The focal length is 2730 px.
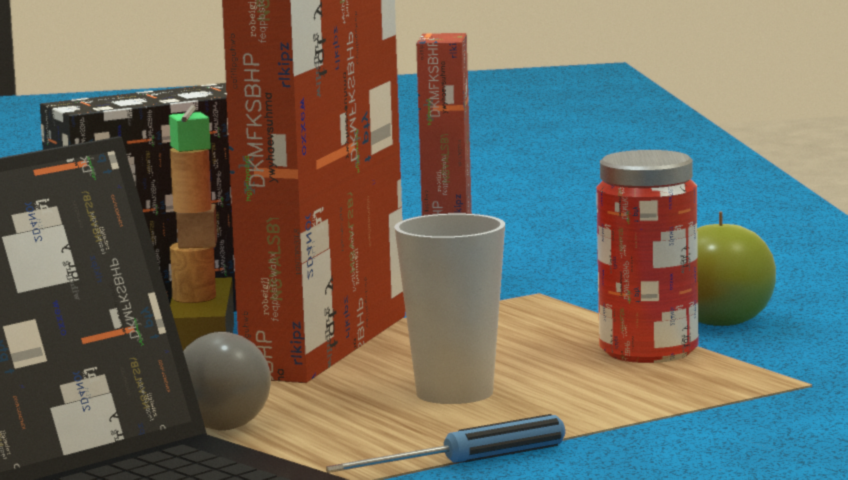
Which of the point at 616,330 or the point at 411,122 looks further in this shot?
the point at 411,122

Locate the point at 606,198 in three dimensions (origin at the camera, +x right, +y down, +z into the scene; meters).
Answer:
(0.124, -0.028, 1.864)

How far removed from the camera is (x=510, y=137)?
2726mm

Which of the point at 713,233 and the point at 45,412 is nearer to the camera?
the point at 45,412

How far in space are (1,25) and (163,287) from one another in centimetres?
282.8

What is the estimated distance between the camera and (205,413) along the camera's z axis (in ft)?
5.669

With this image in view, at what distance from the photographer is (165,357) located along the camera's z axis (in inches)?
66.99

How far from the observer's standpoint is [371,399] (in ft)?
5.947

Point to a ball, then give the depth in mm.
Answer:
(228, 379), 1721 mm

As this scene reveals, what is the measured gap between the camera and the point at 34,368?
5.386 feet

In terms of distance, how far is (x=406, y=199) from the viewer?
2448 millimetres

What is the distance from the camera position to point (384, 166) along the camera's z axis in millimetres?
1971

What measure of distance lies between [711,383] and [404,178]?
76.2 centimetres

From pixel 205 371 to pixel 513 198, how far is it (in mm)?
757

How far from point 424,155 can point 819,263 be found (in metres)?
0.326

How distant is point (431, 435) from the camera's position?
5.669 ft

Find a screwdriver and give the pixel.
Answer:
(483, 442)

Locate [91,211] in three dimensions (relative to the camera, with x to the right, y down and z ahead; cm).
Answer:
(-20.6, -1.8, 169.4)

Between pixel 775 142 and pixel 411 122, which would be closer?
pixel 411 122
